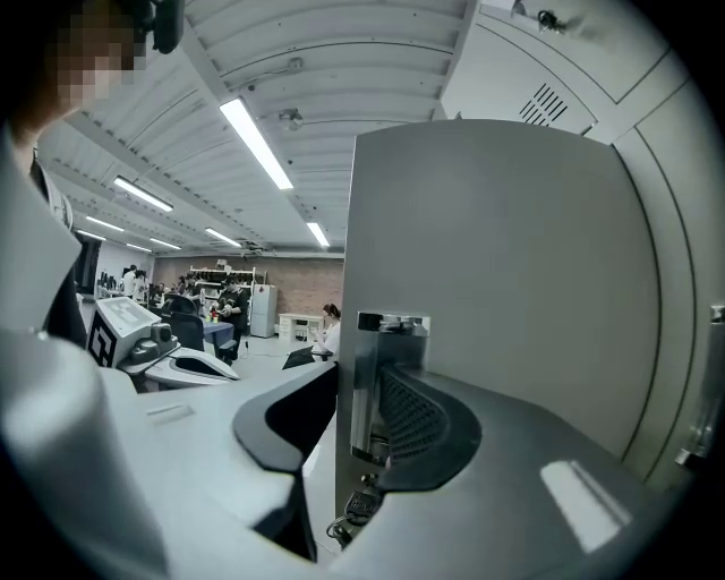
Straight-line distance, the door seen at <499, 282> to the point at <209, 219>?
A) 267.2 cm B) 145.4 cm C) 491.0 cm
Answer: C
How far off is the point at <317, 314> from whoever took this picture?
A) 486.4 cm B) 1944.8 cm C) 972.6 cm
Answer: A
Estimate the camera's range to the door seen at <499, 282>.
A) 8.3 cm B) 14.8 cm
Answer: A
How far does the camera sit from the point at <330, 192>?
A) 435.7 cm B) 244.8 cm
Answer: B
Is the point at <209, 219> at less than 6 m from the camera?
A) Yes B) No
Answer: A
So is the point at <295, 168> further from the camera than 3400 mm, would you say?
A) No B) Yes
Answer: A
